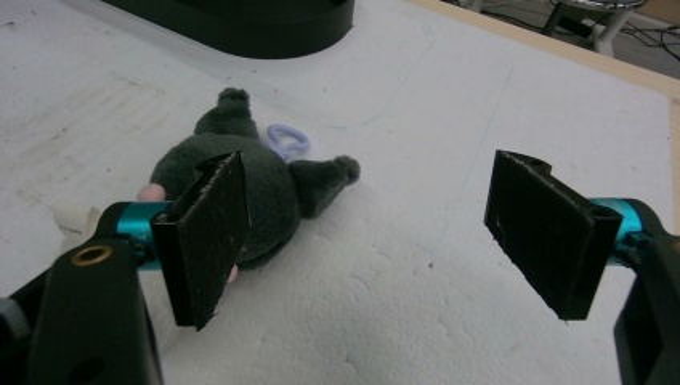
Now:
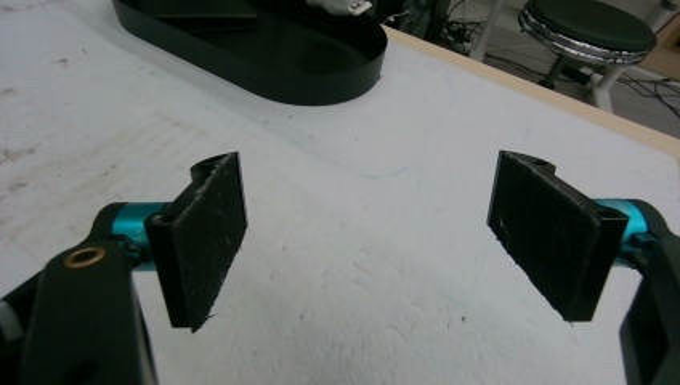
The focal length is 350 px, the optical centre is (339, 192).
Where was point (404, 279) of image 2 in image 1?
[370, 229]
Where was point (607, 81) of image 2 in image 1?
[609, 31]
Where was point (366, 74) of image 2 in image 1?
[335, 23]
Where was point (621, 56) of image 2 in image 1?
[621, 1]
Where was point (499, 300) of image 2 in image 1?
[470, 245]
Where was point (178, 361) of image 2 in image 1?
hidden
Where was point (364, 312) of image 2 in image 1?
[327, 262]
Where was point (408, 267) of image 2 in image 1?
[374, 216]
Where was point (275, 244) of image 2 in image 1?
hidden
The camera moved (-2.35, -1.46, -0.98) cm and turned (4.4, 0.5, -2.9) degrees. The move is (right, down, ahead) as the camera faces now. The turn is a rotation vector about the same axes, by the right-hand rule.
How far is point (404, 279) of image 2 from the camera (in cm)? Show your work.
Match in image 1: (370, 229)
Lens distortion: small
Corrected for the turn = (370, 229) rotated by (-4.4, -0.5, 2.9) degrees = (365, 258)
Disparity in x = 365 − 404 = -39 px
Pixels from centre = 365 − 339 = 26 px
Depth = (focal length × move right − pixels from centre × move ahead) / disparity = (350 × (-2.35) − 26 × (-0.98)) / (-39) = (-822.5 − (-25.48)) / (-39) = -797.02 / (-39) = 20.4 cm
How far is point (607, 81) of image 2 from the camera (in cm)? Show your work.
Match in image 1: (609, 31)
Lens distortion: small
Corrected for the turn = (609, 31) rotated by (-4.4, -0.5, 2.9) degrees = (603, 77)
Disparity in x = 603 − 607 = -4 px, too small to triangulate
Depth ≈ 156.0 cm
